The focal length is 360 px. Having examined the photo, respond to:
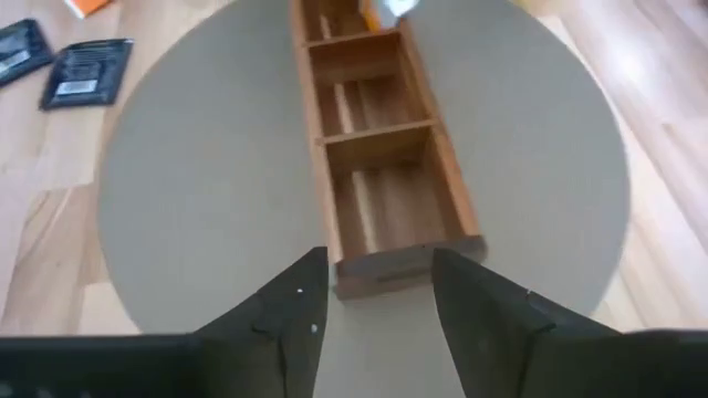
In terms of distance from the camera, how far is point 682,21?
29.5 cm

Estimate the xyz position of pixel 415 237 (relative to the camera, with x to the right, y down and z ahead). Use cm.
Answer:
(4.0, 2.2, 22.3)

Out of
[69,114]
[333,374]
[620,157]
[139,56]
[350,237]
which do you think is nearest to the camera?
[333,374]

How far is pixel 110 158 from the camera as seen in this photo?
273 mm

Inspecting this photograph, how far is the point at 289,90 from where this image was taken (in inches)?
11.39

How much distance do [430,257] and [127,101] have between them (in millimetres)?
281

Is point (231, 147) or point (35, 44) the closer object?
point (231, 147)

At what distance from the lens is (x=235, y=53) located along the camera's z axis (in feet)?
1.02

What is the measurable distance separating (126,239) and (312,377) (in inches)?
8.51

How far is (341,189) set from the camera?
0.24 m

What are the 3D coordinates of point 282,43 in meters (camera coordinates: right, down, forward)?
(-0.059, -0.138, 0.312)

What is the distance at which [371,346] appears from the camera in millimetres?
205

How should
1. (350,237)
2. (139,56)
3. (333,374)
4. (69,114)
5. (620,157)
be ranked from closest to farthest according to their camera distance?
(333,374) < (350,237) < (620,157) < (69,114) < (139,56)

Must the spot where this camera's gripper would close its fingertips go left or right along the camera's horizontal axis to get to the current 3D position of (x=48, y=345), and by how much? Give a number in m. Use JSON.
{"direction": "left", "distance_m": 0.040}

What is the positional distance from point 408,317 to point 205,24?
309 millimetres

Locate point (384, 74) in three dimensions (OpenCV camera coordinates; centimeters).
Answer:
(2.5, -9.5, 26.8)

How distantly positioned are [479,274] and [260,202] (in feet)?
0.62

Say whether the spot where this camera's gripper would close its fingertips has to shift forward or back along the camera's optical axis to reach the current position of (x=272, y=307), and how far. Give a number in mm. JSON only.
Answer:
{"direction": "back", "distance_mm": 43}

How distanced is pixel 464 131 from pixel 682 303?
0.17 m

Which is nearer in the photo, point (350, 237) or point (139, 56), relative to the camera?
point (350, 237)

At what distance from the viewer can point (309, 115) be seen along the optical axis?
0.21 meters

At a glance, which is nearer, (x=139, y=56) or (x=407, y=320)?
(x=407, y=320)

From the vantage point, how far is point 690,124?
0.26m

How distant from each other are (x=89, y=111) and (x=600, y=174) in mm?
395

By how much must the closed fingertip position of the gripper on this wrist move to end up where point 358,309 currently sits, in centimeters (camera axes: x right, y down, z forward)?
(-0.5, 4.6, 10.5)

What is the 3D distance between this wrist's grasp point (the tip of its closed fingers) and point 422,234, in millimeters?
119

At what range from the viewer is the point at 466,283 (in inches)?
3.30
